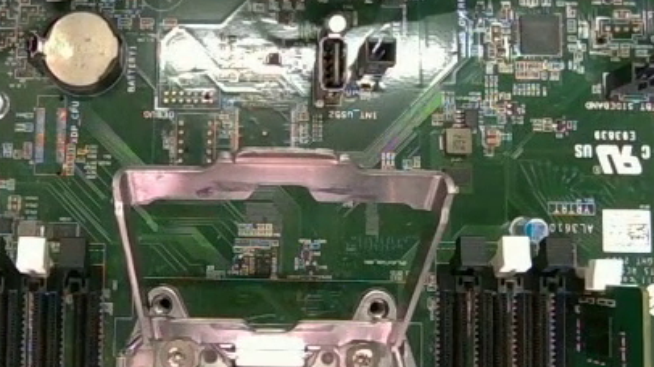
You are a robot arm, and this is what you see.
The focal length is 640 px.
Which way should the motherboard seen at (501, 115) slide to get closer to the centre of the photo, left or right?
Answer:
left
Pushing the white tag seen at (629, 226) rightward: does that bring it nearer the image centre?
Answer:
no
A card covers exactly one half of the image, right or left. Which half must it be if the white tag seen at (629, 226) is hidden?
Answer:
right
